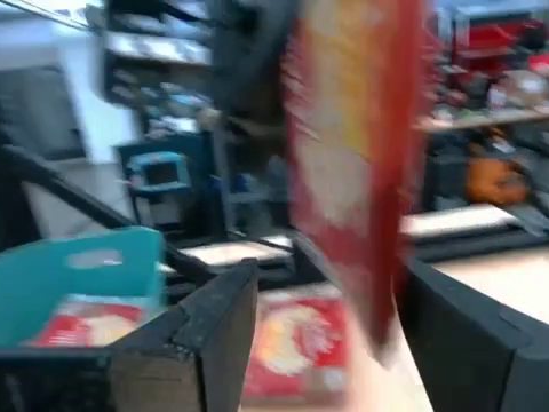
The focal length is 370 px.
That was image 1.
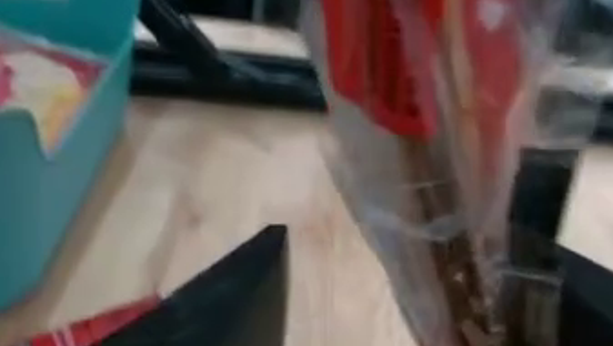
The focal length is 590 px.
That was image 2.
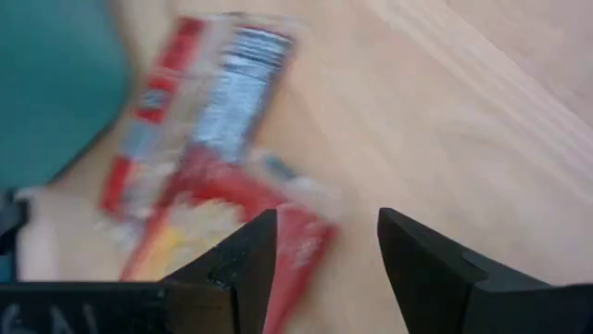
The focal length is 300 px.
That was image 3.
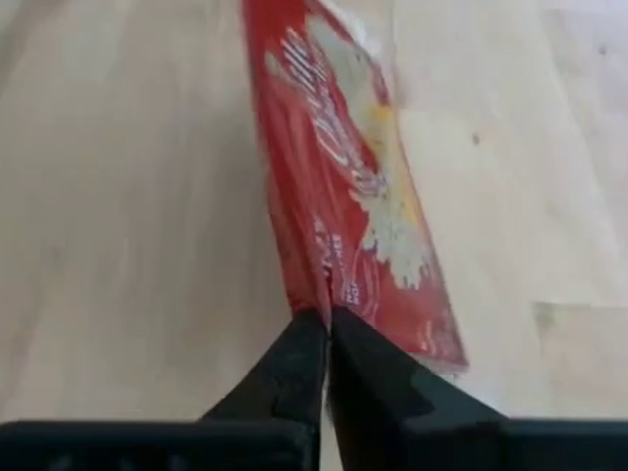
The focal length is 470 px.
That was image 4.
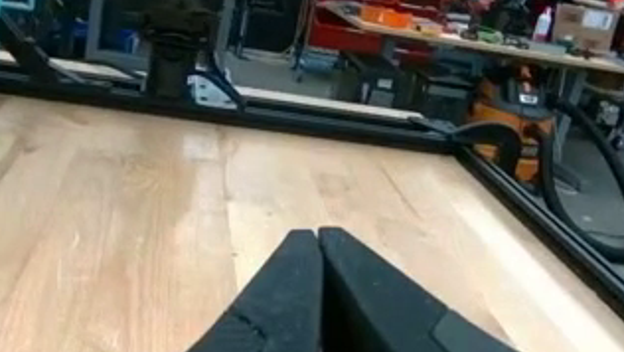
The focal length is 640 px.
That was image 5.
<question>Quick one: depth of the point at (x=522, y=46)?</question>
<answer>10.8 feet</answer>
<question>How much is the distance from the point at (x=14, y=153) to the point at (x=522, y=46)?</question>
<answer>10.2 feet</answer>
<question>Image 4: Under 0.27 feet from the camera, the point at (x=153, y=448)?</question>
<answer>yep</answer>
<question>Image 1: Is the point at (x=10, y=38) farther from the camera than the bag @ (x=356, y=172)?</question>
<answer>yep</answer>
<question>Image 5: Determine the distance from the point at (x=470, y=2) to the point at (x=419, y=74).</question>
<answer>1.8 feet</answer>
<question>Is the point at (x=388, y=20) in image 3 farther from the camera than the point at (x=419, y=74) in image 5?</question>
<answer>nope</answer>
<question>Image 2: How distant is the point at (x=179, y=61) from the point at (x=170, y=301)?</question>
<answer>1.5 feet</answer>
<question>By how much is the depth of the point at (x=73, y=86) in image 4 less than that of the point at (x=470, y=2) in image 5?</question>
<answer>10.3 feet</answer>
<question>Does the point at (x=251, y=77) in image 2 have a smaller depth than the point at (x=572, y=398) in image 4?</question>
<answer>nope</answer>
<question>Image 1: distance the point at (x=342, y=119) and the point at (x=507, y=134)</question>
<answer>10.9 feet</answer>
